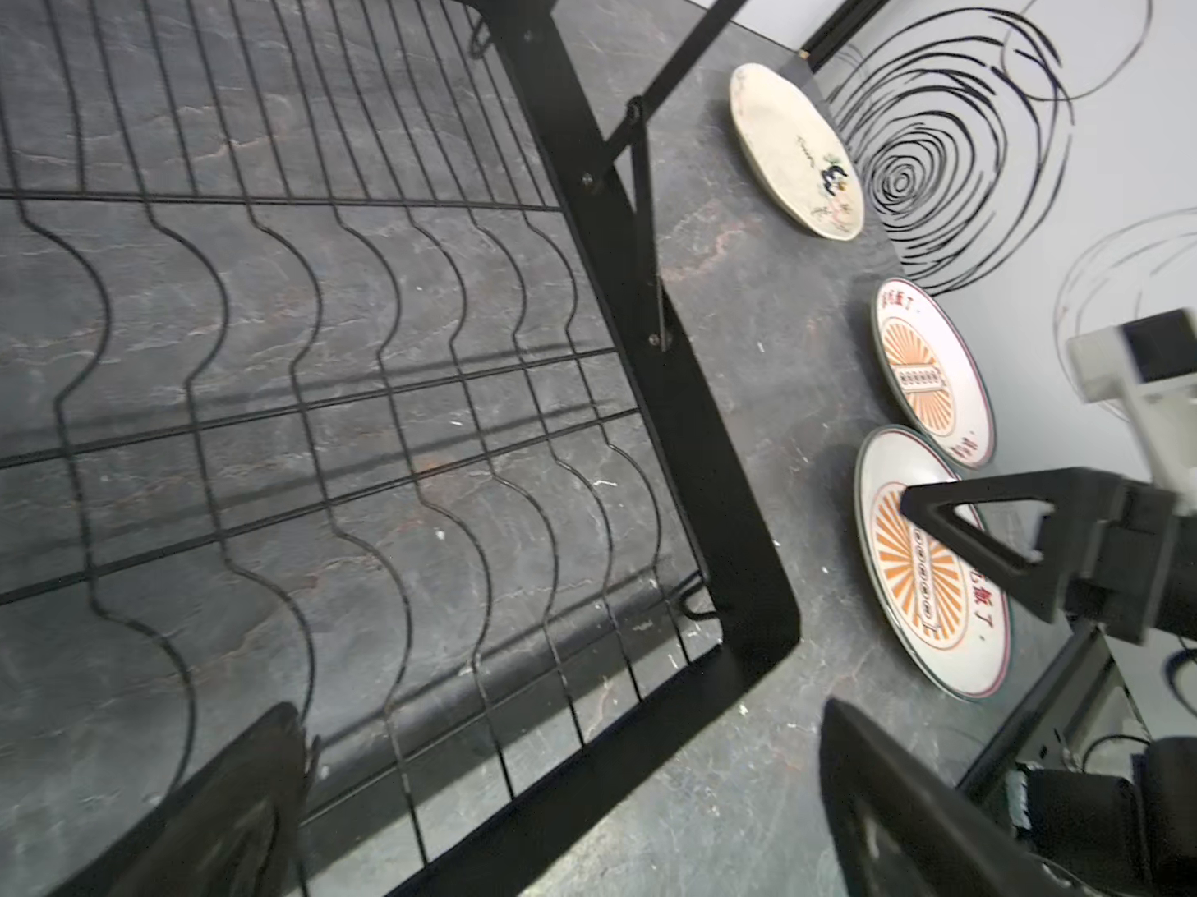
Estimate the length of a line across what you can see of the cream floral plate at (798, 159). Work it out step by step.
Actual size ≈ 19.8 cm
Opposite edges: (738, 68), (851, 238)
Size in the image = √((851 - 738)² + (238 - 68)²) = 204 px
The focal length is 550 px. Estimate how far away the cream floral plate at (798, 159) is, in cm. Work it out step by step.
Distance = focal length × actual size / size in the image = 550 × 19.8 / 204 = 53.4 cm
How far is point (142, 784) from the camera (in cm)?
17.5
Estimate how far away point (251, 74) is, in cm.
27.5
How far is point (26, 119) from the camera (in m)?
0.218
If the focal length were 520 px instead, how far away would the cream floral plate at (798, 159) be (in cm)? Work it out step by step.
Distance = focal length × actual size / size in the image = 520 × 19.8 / 204 = 50.5 cm
